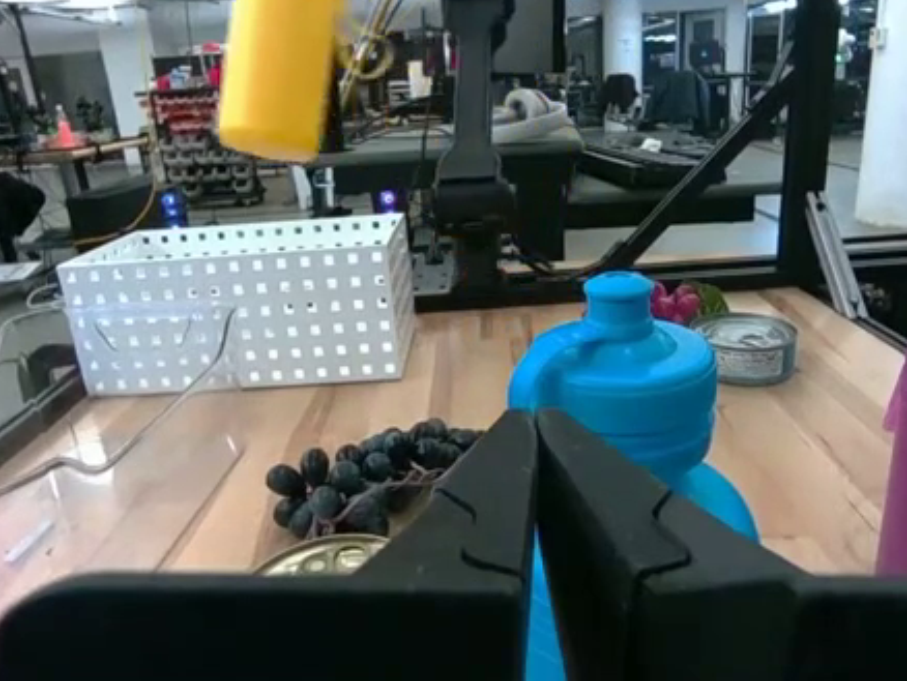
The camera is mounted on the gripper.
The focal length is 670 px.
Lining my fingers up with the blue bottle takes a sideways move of 2.8 cm to the right.
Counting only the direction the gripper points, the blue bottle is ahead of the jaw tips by 6.6 cm.
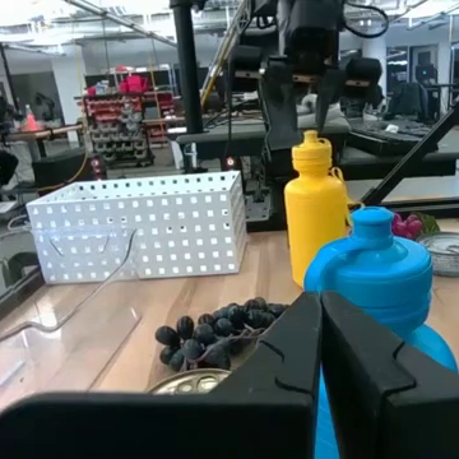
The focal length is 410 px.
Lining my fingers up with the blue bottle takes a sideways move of 2.4 cm to the right.
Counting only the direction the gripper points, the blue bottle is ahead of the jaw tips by 5.1 cm.
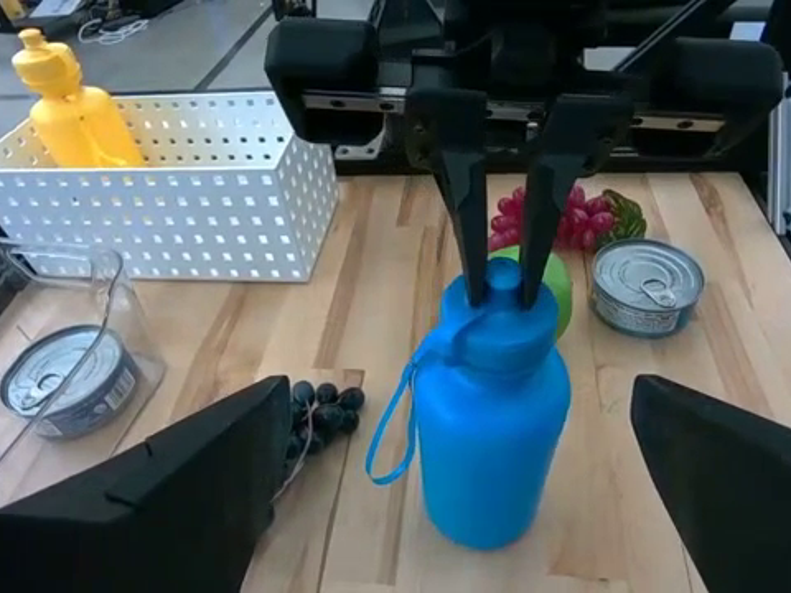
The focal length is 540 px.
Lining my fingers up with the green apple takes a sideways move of 9.2 cm to the right.
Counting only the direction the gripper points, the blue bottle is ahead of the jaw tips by 9.5 cm.
